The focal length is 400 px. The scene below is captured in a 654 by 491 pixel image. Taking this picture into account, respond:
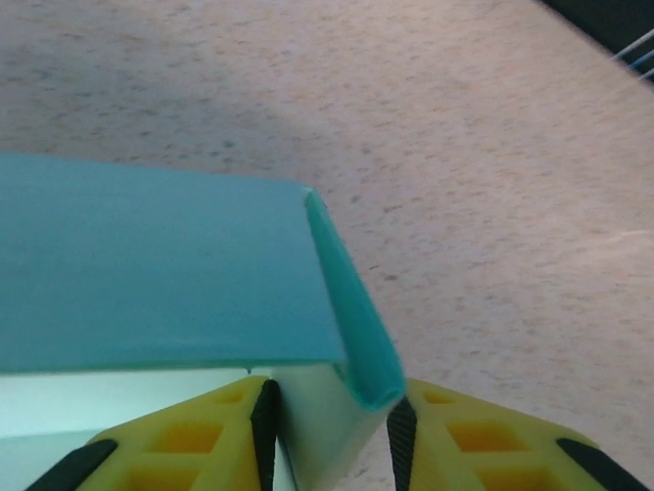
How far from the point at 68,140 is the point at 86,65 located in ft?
0.127

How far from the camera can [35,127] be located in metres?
0.167

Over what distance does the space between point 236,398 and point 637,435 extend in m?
0.298

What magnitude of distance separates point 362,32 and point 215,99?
112 mm

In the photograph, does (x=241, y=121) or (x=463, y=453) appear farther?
(x=241, y=121)

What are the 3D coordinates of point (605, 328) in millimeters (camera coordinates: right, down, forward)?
(191, 54, 272)

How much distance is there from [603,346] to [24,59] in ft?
1.191

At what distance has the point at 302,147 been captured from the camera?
0.215m

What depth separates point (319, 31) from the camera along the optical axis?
0.239 metres

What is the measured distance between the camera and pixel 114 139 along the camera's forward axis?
7.03 inches

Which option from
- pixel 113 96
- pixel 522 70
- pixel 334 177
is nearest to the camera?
pixel 113 96

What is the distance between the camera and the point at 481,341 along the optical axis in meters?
0.229

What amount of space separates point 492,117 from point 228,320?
273 mm

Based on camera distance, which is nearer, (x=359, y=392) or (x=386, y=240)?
(x=359, y=392)

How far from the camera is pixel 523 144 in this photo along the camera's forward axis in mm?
286

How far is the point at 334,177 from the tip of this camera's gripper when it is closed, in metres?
0.145

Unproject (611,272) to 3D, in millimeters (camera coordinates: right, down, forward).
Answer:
(207, 17, 289)

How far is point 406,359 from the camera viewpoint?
0.208 m

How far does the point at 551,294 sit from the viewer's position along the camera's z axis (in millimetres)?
260

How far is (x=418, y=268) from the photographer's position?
225 millimetres

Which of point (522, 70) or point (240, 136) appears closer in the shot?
point (240, 136)

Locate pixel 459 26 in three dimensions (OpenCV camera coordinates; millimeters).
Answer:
(96, -164, 291)

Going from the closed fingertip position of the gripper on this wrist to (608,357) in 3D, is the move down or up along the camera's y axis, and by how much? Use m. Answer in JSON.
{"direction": "down", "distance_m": 0.038}

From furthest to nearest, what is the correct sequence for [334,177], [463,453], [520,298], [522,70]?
[522,70], [520,298], [334,177], [463,453]

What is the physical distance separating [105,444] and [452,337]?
0.192 metres

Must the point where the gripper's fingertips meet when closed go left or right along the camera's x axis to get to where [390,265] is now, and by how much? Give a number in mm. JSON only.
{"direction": "right", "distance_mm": 33}

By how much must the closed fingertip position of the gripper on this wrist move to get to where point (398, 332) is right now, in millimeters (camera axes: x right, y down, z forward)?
(35, 9, 117)
